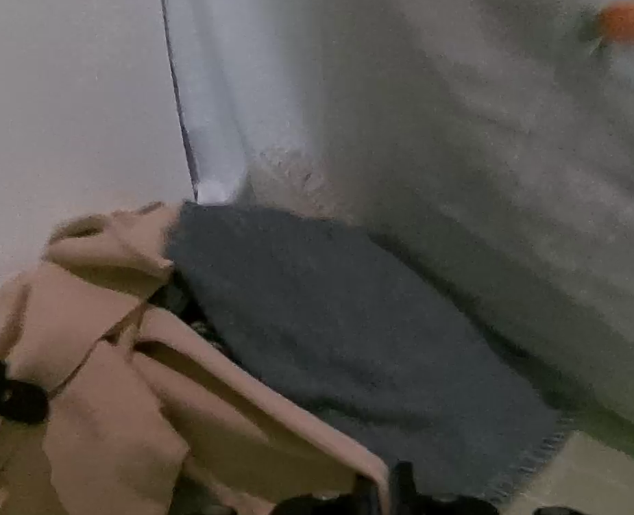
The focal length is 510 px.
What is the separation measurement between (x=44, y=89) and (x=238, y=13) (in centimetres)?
22.8

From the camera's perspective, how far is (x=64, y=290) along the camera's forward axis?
293 millimetres

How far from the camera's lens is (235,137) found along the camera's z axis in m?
0.578

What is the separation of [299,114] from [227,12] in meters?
0.154

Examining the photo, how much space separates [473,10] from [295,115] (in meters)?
0.223

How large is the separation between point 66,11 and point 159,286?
419 mm

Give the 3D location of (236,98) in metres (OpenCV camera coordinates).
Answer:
(-0.092, -0.178, 0.546)

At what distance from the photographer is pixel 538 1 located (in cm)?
26.1

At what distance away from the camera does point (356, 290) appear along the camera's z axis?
350 millimetres

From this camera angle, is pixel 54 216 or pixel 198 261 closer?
pixel 198 261

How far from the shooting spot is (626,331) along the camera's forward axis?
0.969ft

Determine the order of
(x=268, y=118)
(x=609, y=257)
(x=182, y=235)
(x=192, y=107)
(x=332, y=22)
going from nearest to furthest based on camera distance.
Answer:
(x=609, y=257) → (x=182, y=235) → (x=332, y=22) → (x=268, y=118) → (x=192, y=107)

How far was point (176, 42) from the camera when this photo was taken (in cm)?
59.4

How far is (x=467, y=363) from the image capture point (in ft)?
1.132

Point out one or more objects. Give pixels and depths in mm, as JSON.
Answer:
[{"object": "dark cloth", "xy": [349, 352], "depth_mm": 305}]

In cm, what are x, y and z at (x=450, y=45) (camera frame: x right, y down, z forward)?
(8.5, -14.8, 32.1)

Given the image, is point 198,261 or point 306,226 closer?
point 198,261

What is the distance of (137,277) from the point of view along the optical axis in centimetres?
30.0
